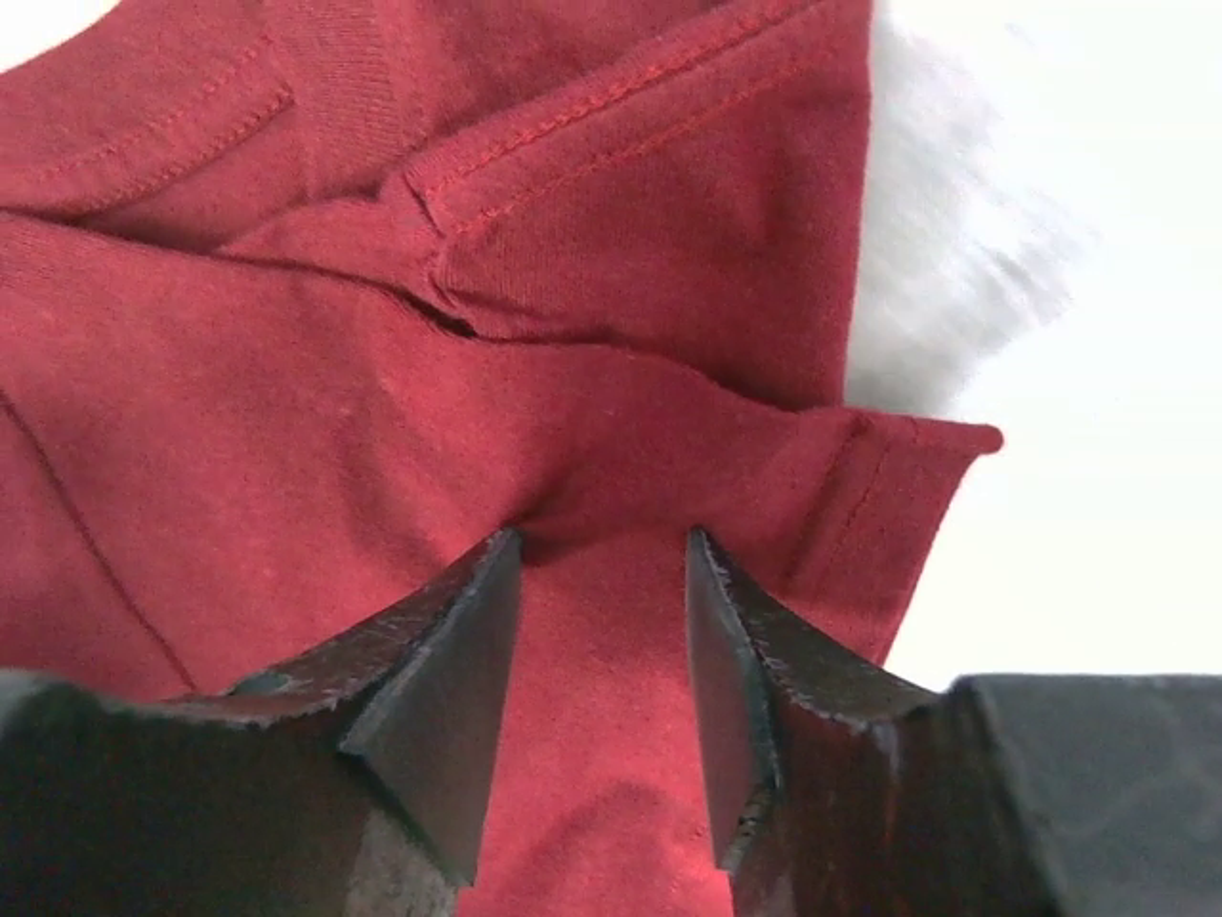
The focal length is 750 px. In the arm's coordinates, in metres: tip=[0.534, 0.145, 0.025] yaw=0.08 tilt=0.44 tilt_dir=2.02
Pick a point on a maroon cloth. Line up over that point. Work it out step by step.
Maroon cloth: at (379, 281)
Spot straight below the gripper: (599, 547)
Error right in the picture ≈ -0.039 m
Error up in the picture ≈ 0.051 m
Picture right, in the arm's axes = (cos(yaw), sin(yaw)) = (cos(0.08), sin(0.08)) = (0.997, 0.080)
Picture up, in the arm's axes = (-sin(yaw), cos(yaw)) = (-0.080, 0.997)
Move = error right × picture right + error up × picture up = -0.039 × (0.997, 0.080) + 0.051 × (-0.080, 0.997) = (-0.043, 0.048) m
New position = tip + move = (0.534, 0.145) + (-0.043, 0.048) = (0.491, 0.193) m
Length of the move = √((-0.043)² + 0.048²) = 0.064 m
Lined up to begin with (within 0.02 m)? 0.064 ≥ 0.02, so no
